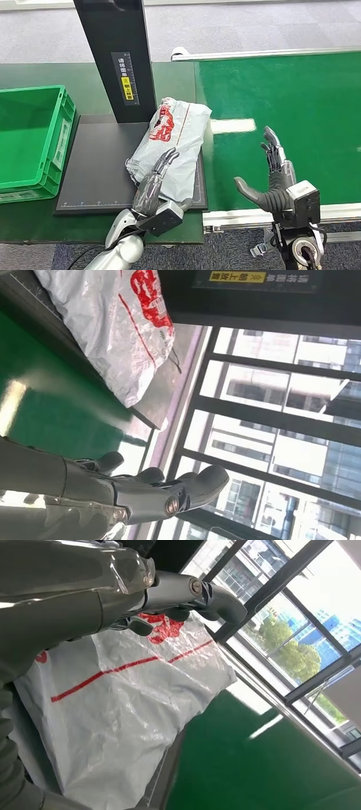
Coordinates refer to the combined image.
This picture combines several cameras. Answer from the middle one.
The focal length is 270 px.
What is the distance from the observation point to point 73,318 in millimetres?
346

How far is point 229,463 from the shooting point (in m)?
2.892

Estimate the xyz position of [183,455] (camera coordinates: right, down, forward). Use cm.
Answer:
(2.5, 55.9, 304.3)

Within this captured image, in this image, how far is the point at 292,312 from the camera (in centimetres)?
43.1

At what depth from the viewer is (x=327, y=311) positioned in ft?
1.366

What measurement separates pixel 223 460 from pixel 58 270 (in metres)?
2.790

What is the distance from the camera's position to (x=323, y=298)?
0.424 meters

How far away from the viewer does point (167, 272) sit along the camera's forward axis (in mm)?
515

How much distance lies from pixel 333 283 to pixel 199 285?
205 mm

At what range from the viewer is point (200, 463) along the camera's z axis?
2964 millimetres

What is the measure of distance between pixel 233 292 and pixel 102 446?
0.438 m

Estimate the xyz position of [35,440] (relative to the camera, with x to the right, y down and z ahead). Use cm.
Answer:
(-25.4, 6.2, 45.2)

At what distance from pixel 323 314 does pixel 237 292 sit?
0.134 m

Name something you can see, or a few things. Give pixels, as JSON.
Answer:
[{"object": "bag", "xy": [113, 320]}]

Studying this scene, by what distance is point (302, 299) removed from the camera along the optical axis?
0.432 meters
